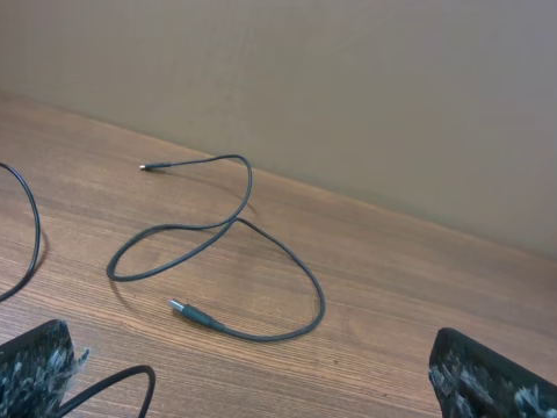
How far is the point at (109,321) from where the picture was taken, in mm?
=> In camera coordinates, the point at (109,321) has a depth of 289 mm.
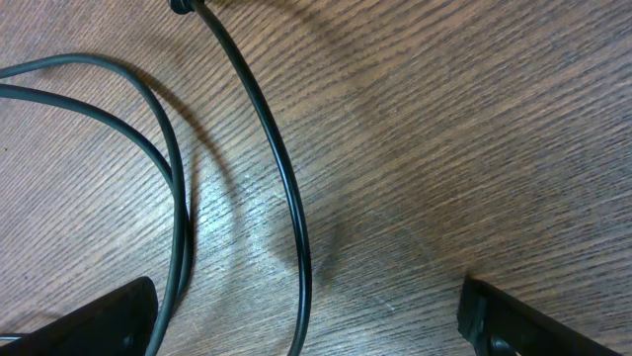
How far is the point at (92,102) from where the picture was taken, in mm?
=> In camera coordinates, the point at (92,102) has a depth of 148 mm.
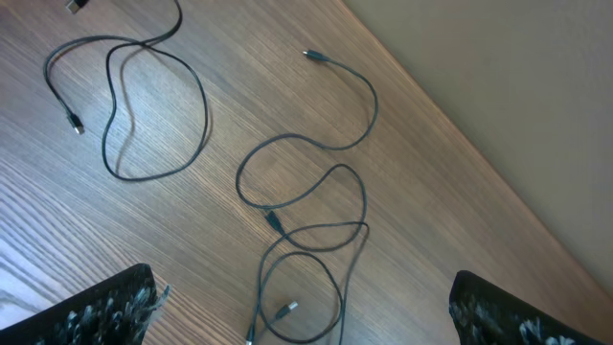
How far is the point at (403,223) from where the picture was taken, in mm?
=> In camera coordinates, the point at (403,223) has a depth of 527 mm.
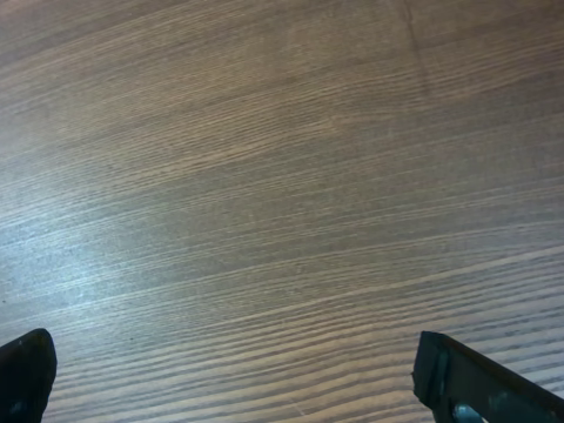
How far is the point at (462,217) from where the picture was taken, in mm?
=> In camera coordinates, the point at (462,217) has a depth of 285 mm.
